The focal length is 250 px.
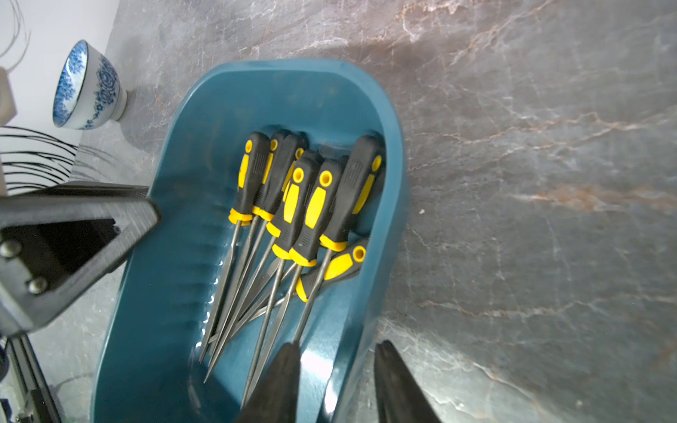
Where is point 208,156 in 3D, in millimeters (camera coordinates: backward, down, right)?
(-187, -39, -98)

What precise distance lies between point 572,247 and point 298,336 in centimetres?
14.9

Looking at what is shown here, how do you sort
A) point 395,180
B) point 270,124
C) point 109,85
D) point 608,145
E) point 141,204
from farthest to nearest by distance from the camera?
point 109,85 > point 270,124 > point 141,204 > point 608,145 > point 395,180

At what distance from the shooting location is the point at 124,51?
0.419 m

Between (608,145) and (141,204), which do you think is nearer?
(608,145)

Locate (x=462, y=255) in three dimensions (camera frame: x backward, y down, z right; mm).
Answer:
(-131, 21, 65)

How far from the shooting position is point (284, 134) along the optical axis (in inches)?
7.25

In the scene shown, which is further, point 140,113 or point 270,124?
point 140,113

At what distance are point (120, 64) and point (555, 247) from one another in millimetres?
610

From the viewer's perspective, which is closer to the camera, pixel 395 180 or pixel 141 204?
pixel 395 180

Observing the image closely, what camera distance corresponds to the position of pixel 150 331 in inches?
6.99

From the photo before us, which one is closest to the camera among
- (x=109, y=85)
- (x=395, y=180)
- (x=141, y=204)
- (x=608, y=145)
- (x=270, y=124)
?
(x=395, y=180)

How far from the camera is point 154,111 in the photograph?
33.0 cm

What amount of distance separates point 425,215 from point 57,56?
0.705m

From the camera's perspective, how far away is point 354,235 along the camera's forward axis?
0.149m

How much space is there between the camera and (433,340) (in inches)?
5.19

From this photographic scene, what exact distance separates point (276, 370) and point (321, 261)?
0.259 ft

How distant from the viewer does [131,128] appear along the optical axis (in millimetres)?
357

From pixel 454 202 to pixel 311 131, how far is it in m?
0.105

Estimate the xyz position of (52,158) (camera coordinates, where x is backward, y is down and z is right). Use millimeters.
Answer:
(-483, -95, -557)

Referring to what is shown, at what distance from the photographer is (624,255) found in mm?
103

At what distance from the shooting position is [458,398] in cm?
12.3

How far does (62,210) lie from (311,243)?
131mm
